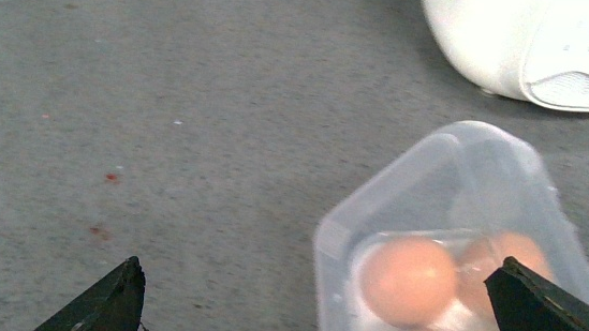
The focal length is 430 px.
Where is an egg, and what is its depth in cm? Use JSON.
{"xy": [408, 281], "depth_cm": 18.0}
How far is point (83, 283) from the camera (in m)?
0.250
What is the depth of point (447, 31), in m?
0.335
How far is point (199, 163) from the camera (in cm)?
31.0
